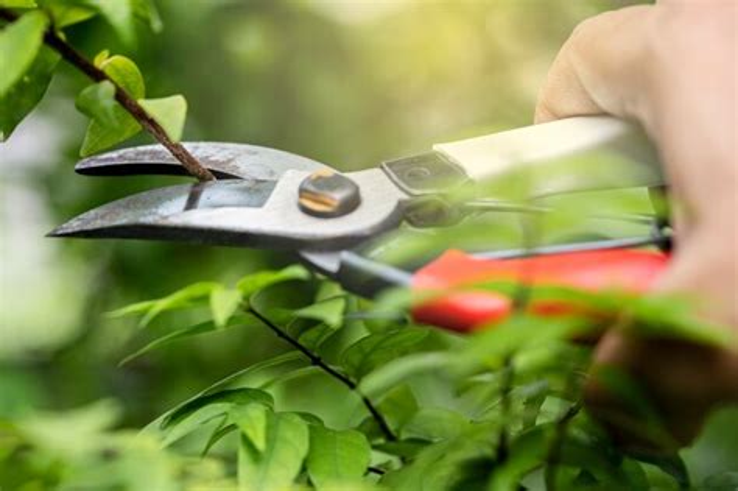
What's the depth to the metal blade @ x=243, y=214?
about 68 centimetres
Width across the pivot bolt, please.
about 2 centimetres
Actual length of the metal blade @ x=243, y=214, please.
about 10 centimetres
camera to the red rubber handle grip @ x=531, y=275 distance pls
about 61 centimetres
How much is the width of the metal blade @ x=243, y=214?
about 2 centimetres
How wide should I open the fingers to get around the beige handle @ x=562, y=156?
about 2 centimetres
